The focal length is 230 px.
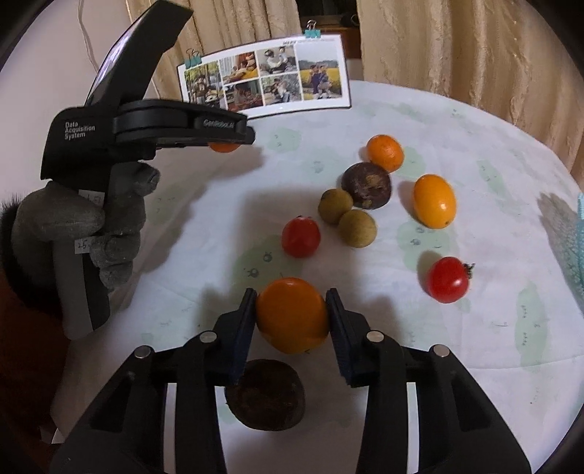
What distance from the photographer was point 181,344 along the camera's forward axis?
126mm

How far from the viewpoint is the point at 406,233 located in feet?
0.52

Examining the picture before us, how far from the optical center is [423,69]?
38.8cm

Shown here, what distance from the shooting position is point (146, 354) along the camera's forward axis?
0.206 feet

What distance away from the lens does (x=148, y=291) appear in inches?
6.12

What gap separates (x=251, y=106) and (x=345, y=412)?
412mm

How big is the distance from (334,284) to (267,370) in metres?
0.07

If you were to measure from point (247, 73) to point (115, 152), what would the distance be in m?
0.33

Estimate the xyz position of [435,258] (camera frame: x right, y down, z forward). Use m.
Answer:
(0.107, 0.014, 0.140)

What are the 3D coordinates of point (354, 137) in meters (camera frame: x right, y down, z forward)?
(0.083, -0.129, 0.258)

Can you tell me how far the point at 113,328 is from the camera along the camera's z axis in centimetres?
13.5

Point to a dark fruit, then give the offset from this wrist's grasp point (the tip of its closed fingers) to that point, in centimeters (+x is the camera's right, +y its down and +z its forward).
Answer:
[266,393], offset (-1.1, 3.1, -4.8)

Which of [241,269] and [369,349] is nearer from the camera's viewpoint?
[369,349]

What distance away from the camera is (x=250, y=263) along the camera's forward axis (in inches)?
6.29

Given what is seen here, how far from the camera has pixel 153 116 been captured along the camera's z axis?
7.8 cm

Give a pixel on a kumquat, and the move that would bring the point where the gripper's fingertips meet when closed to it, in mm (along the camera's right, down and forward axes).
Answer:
(292, 315), offset (0, -1, -30)

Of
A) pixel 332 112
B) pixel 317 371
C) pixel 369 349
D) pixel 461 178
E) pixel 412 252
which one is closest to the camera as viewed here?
pixel 369 349

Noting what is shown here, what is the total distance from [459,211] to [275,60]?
34.8 centimetres

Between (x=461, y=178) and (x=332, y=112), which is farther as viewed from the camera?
(x=332, y=112)
